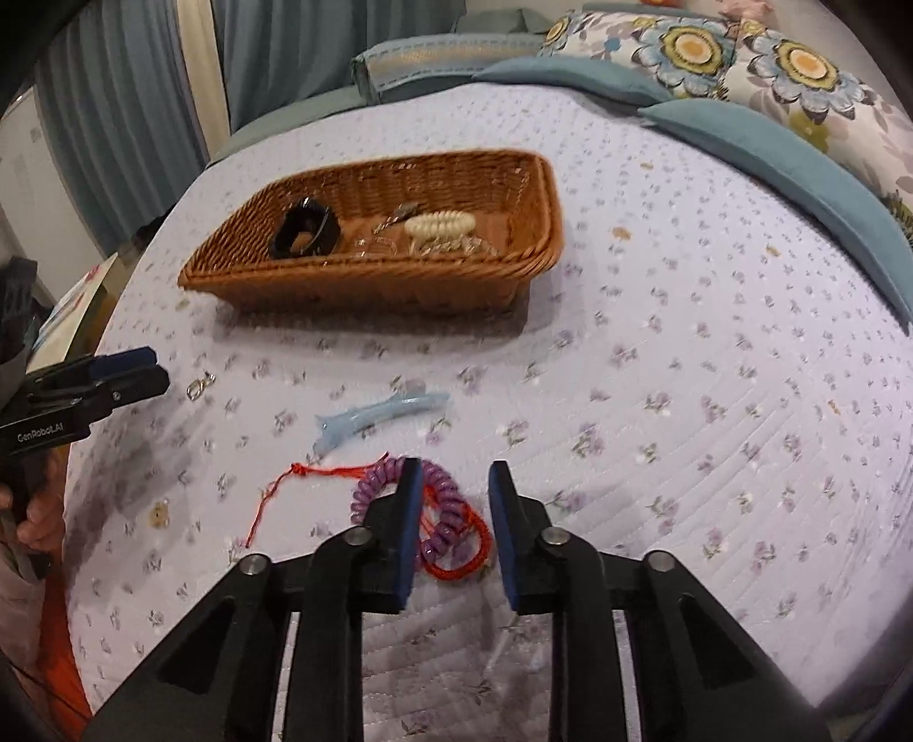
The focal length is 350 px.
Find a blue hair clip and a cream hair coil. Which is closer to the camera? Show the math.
Blue hair clip: at (380, 414), depth ~ 18.8 cm
Cream hair coil: at (440, 224), depth ~ 23.6 cm
Compare the depths: 18.8 < 23.6
Closer: blue hair clip
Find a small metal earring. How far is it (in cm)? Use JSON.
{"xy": [200, 388], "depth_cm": 21.1}
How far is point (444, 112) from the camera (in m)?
0.625
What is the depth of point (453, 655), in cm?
10.9
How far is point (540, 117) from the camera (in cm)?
55.4
